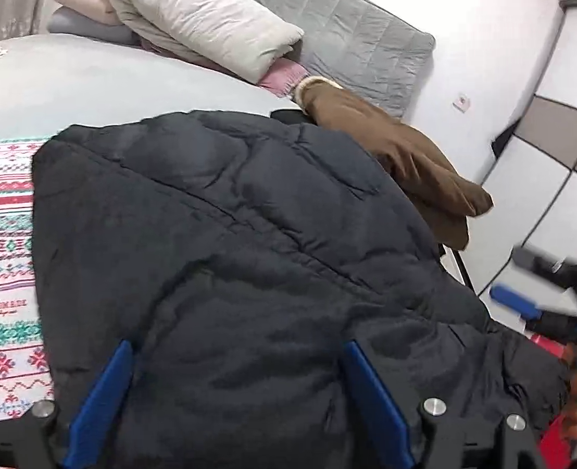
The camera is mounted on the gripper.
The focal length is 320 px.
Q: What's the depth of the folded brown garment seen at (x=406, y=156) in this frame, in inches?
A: 19.5in
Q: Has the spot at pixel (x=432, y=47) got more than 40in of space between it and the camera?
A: Yes
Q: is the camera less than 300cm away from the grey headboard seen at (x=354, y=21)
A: Yes
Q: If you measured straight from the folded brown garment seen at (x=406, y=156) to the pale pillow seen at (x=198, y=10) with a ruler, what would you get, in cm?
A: 117.0cm
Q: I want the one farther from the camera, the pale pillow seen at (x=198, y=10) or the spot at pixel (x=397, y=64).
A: The spot at pixel (x=397, y=64)
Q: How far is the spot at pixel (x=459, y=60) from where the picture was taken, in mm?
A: 1571mm
